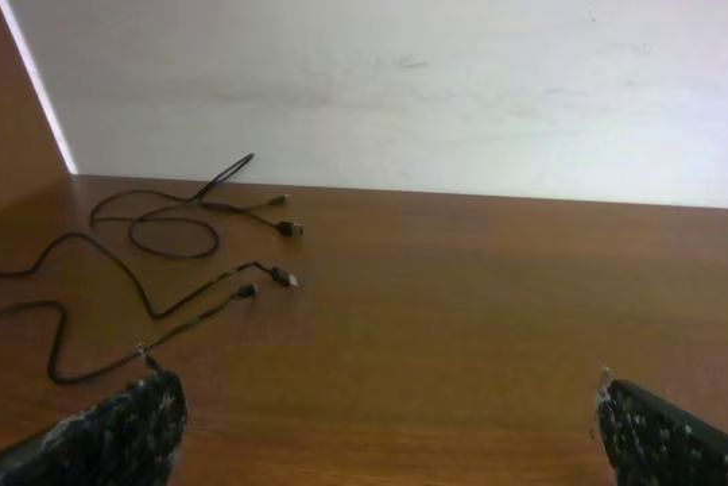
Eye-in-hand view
the plug at (283, 277) horizontal offset from tool tip: 113 mm left
fingertips to the plug at (283, 277) along approach axis: 290 mm
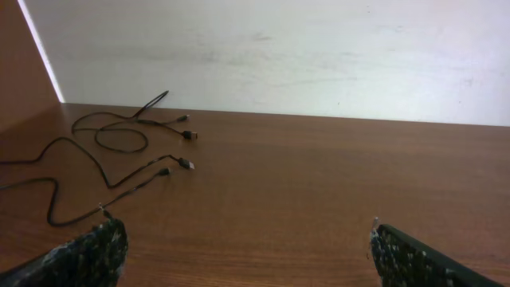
the plug at (185, 163) horizontal offset from tool tip: 111 mm left
fingertips to the plug at (185, 163) along approach axis: 284 mm
